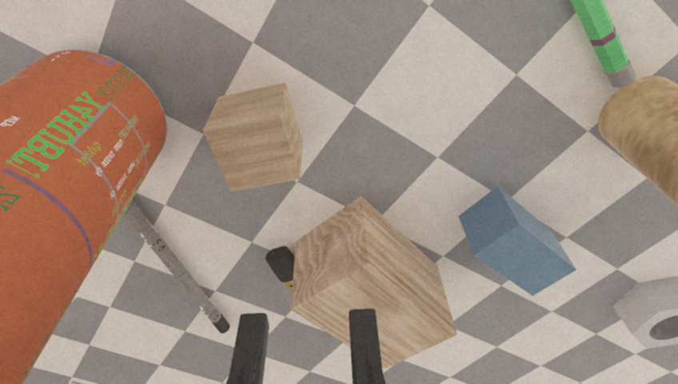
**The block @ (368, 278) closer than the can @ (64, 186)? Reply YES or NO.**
NO

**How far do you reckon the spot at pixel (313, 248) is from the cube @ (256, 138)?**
7.2 cm

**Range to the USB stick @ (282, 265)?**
21.3 cm

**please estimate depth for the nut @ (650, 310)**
23.4 cm

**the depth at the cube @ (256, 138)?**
14.7 cm

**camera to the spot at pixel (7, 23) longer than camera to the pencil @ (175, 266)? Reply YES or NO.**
NO

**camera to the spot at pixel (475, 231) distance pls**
19.4 cm

